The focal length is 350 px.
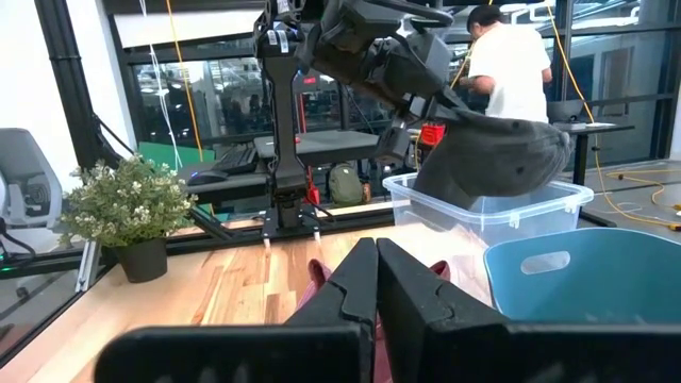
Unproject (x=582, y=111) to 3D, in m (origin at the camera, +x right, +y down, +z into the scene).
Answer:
(2.048, -0.699, 2.966)

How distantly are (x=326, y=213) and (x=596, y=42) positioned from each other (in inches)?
175.56

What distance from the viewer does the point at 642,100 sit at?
13.306ft

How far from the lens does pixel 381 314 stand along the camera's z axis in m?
0.091

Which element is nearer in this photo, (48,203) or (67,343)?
(67,343)

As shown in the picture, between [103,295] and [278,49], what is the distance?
505 millimetres

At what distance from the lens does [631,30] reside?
3858mm

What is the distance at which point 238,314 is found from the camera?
0.484 m

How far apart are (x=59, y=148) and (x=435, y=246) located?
2.653 meters

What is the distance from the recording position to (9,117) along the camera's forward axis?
2.072 metres

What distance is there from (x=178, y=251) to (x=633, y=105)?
16.919ft

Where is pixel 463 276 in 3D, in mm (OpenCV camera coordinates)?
(151, 109, 445)

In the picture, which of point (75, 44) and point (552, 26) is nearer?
point (75, 44)

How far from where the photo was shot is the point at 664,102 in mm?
4124

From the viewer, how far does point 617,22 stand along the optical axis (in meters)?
3.816

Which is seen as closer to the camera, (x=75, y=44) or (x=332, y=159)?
(x=75, y=44)

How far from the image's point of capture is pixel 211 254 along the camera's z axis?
706 millimetres
